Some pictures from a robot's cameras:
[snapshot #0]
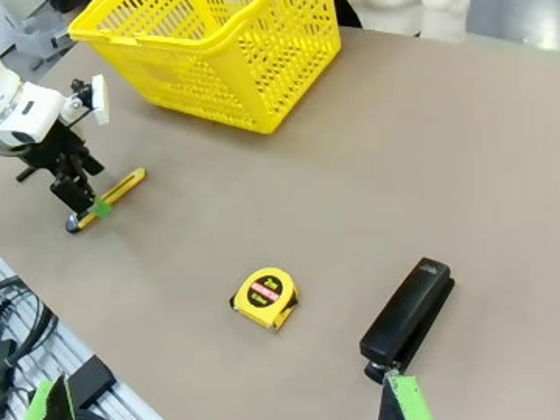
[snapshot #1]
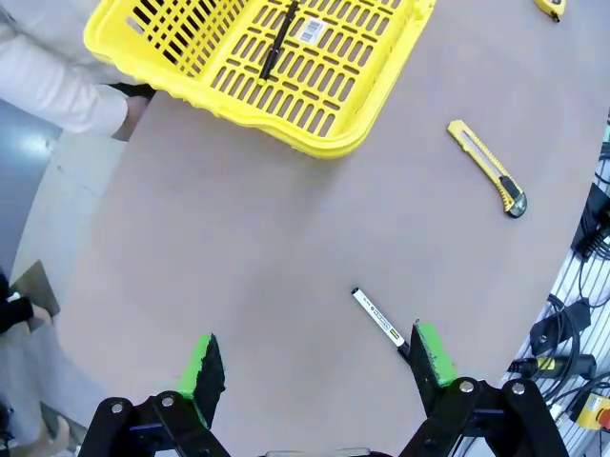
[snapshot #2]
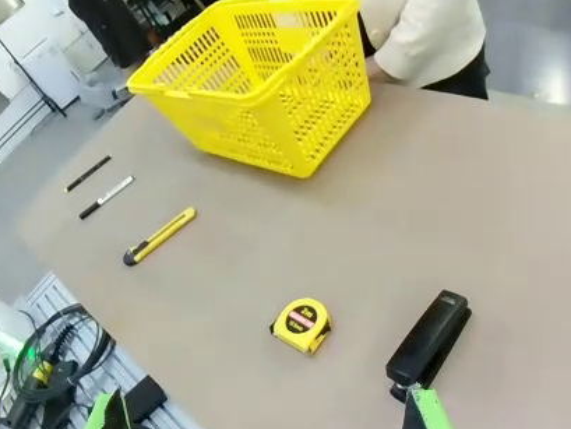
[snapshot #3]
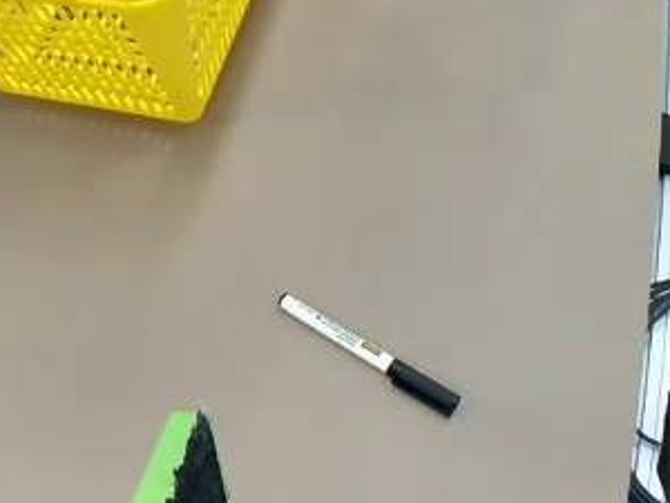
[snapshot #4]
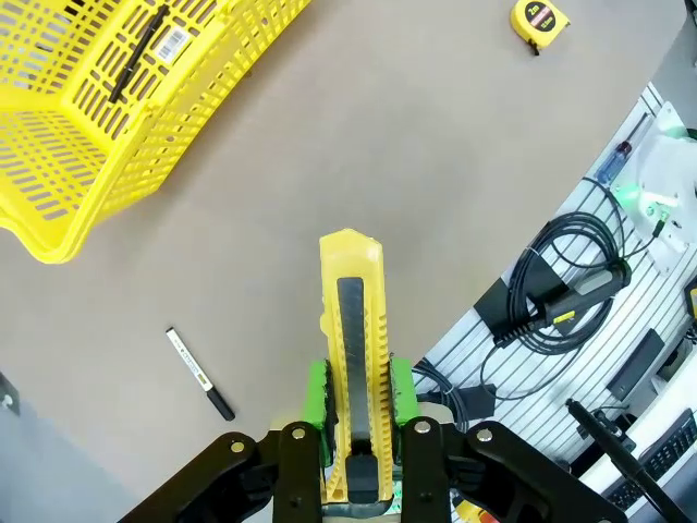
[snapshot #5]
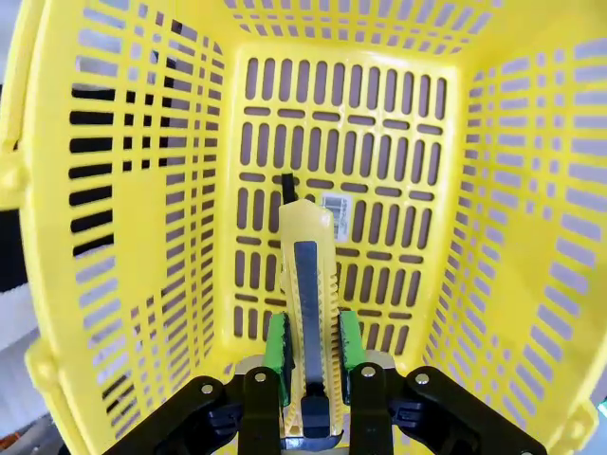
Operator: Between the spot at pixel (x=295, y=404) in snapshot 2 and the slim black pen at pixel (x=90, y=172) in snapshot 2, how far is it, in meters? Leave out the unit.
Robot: 0.779
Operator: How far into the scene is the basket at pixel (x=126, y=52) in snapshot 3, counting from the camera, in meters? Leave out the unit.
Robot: 0.511
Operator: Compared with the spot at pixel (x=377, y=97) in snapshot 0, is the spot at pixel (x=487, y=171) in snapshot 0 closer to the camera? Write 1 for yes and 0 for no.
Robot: 1
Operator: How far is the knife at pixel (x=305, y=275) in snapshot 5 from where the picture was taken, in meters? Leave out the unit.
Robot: 0.134
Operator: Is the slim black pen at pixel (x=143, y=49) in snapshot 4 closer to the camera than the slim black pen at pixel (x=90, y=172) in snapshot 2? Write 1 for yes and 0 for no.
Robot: 1
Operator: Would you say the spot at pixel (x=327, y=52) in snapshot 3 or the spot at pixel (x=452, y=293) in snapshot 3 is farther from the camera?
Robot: spot at pixel (x=327, y=52) in snapshot 3
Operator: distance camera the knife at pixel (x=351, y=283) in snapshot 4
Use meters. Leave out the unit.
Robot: 0.132
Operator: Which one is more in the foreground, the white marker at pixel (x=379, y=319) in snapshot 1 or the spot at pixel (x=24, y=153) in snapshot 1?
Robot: white marker at pixel (x=379, y=319) in snapshot 1
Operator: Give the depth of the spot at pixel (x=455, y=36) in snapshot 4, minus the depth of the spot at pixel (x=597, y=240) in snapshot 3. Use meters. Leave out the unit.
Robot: -0.188
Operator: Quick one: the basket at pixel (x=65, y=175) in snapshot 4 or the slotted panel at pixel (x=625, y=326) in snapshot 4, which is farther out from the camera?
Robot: slotted panel
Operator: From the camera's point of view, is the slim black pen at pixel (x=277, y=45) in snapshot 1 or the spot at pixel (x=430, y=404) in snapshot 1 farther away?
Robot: slim black pen at pixel (x=277, y=45) in snapshot 1
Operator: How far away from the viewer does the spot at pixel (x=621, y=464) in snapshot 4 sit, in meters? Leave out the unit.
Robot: 0.383
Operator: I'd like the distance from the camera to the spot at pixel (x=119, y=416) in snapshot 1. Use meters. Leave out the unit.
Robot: 0.082
